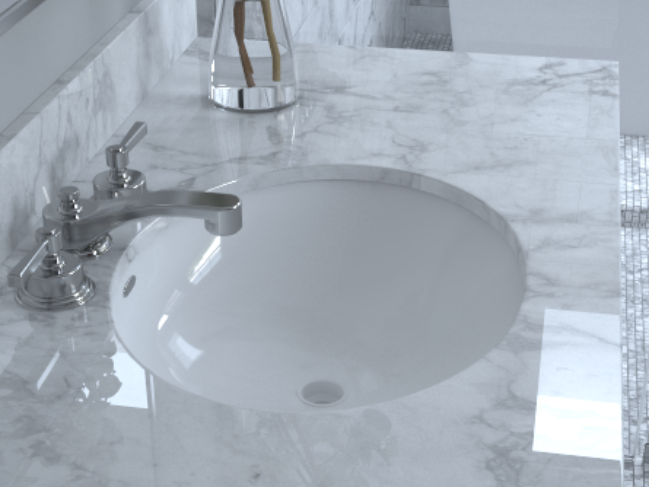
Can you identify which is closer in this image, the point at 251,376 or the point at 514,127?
the point at 251,376

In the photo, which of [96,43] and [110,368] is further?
[96,43]

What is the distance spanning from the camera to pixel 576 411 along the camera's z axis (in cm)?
108

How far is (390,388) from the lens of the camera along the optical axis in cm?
137

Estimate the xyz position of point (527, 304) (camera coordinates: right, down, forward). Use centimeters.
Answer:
(19, 6, 124)

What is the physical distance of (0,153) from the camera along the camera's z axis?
4.25ft

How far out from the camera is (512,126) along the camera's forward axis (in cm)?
165

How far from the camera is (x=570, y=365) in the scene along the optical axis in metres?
1.14

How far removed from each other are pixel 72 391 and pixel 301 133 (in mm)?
616

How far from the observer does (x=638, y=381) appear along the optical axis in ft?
13.1

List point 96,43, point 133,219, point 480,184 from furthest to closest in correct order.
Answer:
point 96,43
point 480,184
point 133,219

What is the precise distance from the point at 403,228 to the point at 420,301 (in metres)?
0.10

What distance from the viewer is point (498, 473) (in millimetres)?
1002

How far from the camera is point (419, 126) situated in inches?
65.0

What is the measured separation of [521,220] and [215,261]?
354mm

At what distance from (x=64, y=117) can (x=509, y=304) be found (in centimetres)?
54

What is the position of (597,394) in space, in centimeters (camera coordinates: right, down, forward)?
(23, 13, 110)

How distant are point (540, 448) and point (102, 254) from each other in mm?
526

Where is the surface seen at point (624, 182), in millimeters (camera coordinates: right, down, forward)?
(1072, -213, 4675)

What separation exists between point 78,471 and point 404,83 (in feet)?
3.06

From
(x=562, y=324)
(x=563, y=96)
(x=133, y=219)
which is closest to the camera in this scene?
(x=562, y=324)

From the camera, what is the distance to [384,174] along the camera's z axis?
1.54 m

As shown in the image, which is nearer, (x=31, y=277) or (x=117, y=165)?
(x=31, y=277)
